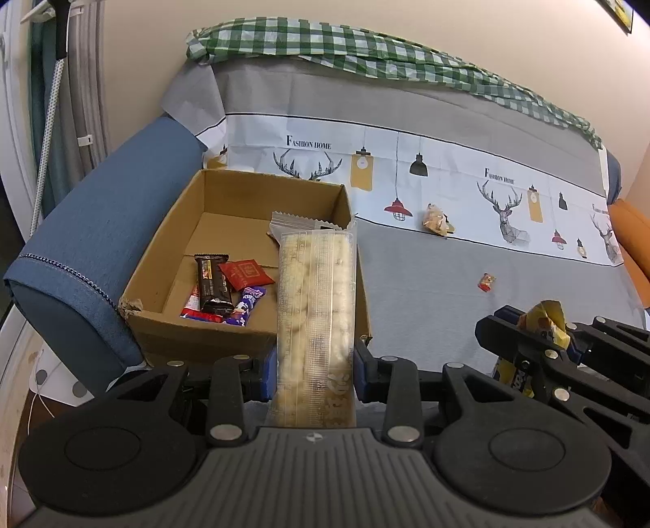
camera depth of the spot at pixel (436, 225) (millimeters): 708
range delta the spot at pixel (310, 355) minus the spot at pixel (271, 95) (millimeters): -565
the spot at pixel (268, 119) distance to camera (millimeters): 722
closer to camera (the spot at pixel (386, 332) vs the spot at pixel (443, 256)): spot at pixel (386, 332)
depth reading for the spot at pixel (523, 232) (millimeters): 786
